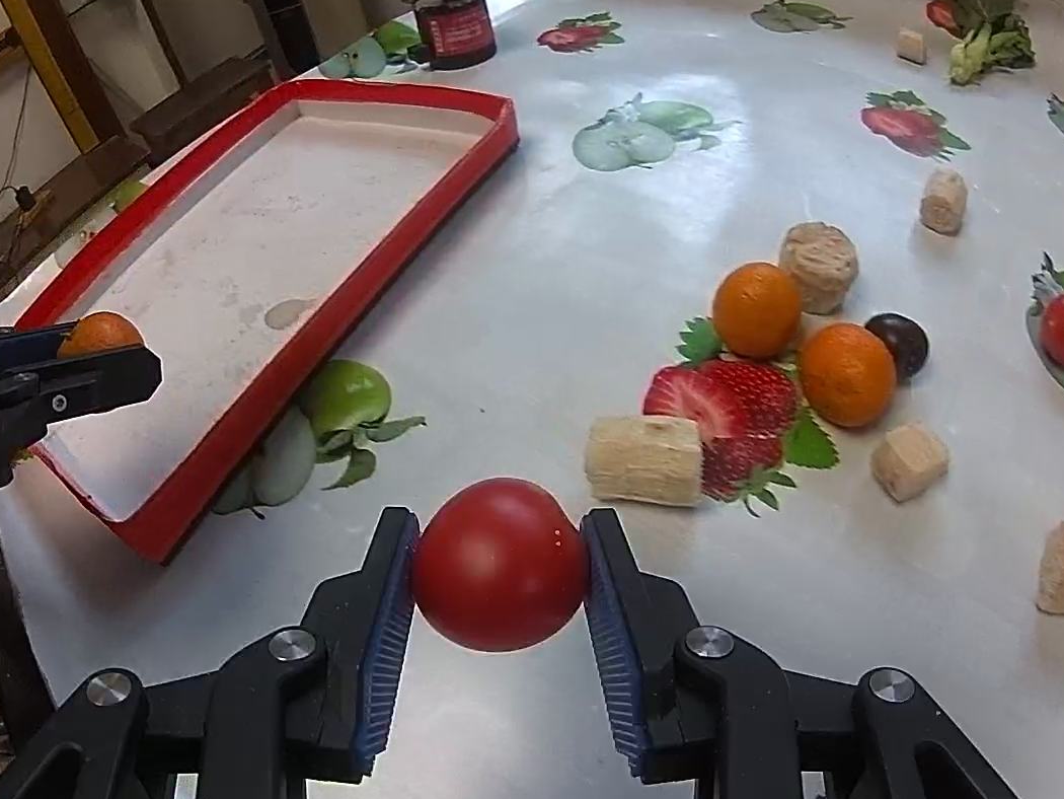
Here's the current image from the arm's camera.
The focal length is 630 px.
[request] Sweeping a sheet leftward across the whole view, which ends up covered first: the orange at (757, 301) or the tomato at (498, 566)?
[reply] the orange
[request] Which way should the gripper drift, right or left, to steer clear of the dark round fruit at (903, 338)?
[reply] left
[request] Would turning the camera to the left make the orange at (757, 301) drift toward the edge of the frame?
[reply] yes
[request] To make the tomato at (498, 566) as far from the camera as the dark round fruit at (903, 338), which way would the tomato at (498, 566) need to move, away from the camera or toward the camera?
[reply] away from the camera
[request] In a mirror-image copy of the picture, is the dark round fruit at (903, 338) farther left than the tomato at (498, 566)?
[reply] yes
